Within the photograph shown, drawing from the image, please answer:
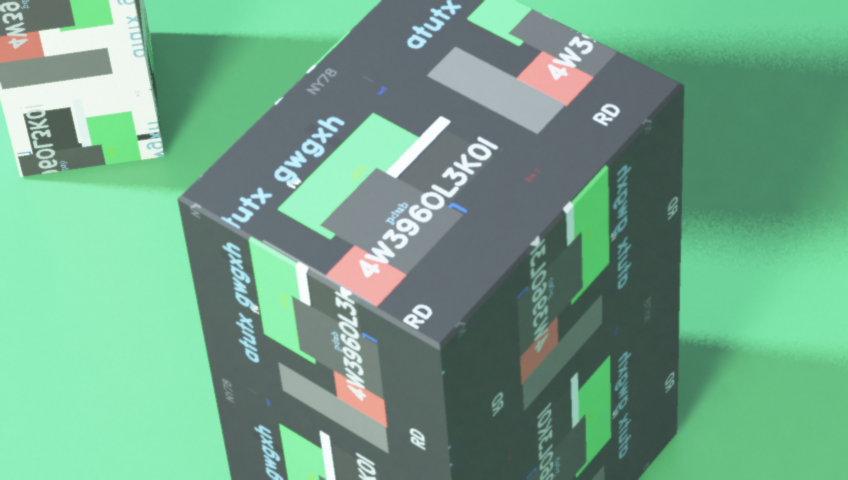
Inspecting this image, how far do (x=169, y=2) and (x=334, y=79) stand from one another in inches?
7.80

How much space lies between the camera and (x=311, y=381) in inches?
22.97

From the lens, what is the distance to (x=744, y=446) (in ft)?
2.200

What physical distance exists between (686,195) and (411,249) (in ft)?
0.589

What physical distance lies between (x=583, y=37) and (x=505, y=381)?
73mm

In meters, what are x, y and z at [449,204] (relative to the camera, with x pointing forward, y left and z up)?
(0.561, -0.005, 0.007)

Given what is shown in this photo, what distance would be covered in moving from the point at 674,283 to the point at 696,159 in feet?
0.350

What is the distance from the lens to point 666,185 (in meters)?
0.596

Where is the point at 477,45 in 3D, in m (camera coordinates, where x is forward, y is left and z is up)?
(0.588, -0.011, 0.040)

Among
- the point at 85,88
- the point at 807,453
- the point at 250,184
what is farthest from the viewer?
the point at 85,88

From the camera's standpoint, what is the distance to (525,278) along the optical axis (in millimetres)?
557

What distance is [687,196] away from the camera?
2.361 ft

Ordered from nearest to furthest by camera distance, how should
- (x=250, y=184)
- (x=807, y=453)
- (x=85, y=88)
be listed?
(x=250, y=184) < (x=807, y=453) < (x=85, y=88)

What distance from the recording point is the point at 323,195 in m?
0.564

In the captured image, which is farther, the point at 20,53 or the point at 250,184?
the point at 20,53

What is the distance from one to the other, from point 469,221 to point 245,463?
0.103 meters

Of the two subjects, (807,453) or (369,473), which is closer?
(369,473)

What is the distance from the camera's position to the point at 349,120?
1.892 ft

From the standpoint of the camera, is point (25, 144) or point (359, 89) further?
point (25, 144)

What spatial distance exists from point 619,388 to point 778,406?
0.065 meters

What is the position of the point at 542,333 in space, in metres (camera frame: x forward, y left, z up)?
(0.577, -0.024, -0.019)

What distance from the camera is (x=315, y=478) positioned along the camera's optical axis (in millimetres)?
614

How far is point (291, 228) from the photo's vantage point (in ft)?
1.836
